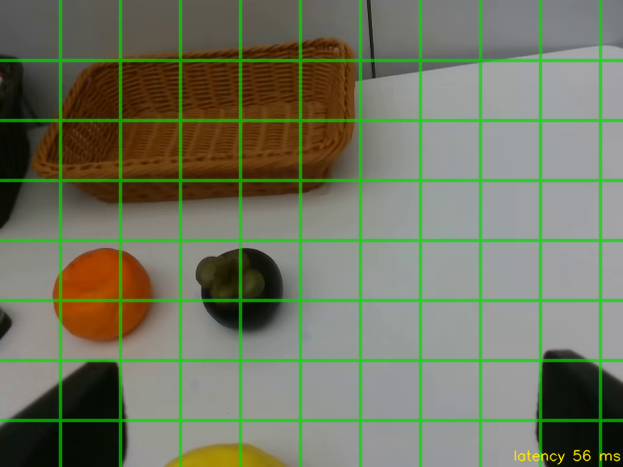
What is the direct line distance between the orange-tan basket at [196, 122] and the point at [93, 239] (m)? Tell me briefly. Just about 0.189 m.
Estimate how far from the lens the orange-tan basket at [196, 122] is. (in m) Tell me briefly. Looks like 0.667 m.
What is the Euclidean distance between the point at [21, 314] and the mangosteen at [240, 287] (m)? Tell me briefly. roughly 0.210 m
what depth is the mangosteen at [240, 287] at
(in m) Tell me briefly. The camera is 0.421 m from the mangosteen at [240, 287].
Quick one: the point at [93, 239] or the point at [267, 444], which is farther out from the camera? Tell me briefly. The point at [93, 239] sits farther back.
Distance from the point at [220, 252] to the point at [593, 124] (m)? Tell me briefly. Best guess: 0.370 m.
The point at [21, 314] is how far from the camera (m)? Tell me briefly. The point at [21, 314] sits about 0.501 m away.
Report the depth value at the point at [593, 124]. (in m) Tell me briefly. Around 0.568 m.
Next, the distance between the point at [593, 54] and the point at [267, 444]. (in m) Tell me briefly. About 0.534 m.
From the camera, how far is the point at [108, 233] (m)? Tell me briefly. 0.554 m, roughly.
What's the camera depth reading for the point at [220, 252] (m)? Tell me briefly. 0.518 m from the camera.
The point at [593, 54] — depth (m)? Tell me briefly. About 0.646 m.
